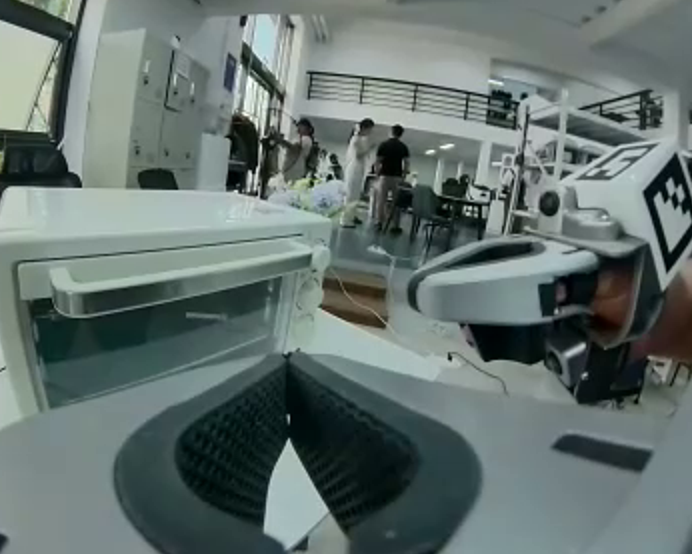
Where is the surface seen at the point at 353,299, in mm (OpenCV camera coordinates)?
(61, 188, 2610)

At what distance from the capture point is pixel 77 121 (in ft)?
4.38

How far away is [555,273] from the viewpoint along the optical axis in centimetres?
15.7

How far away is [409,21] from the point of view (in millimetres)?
2108

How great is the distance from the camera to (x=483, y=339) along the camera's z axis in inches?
8.56

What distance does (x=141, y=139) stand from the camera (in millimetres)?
1468

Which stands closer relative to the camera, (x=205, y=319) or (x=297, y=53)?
(x=205, y=319)

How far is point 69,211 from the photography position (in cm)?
22.6

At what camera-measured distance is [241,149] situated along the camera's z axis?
11.628 feet

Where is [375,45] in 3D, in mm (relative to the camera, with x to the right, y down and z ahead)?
(668, -3982, 4337)

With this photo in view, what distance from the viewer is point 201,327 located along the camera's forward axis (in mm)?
361

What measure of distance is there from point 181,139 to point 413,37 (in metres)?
4.68

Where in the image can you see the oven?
(159,301)

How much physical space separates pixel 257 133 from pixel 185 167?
1967 millimetres

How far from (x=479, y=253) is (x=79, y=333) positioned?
360mm

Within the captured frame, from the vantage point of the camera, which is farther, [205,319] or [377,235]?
[377,235]

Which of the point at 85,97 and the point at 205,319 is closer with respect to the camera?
the point at 205,319

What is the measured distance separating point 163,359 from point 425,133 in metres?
5.60
